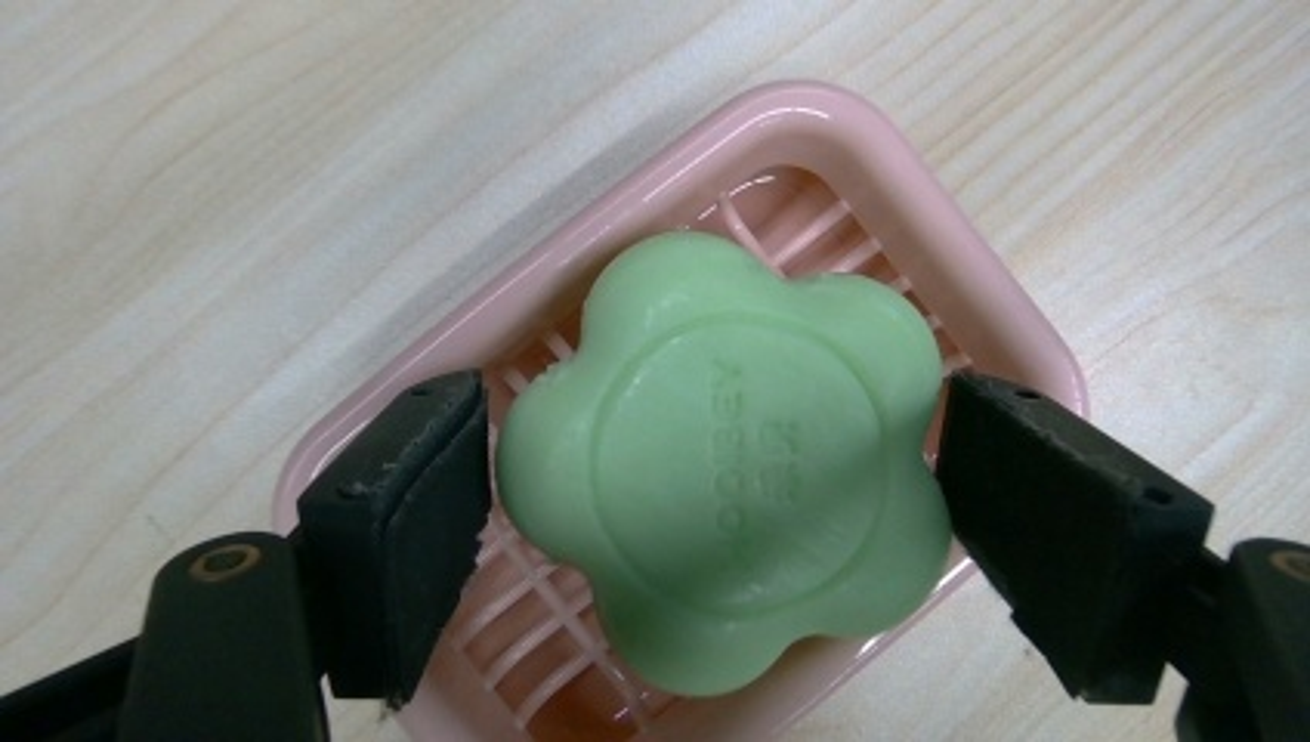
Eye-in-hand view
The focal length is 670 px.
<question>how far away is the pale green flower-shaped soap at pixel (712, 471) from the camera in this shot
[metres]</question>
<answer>0.088 metres</answer>
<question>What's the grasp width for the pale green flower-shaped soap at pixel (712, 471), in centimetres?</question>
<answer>5.4 centimetres</answer>
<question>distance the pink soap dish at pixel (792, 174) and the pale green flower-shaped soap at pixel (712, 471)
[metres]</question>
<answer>0.064 metres</answer>
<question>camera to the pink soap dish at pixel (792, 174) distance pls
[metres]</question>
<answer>0.125 metres</answer>
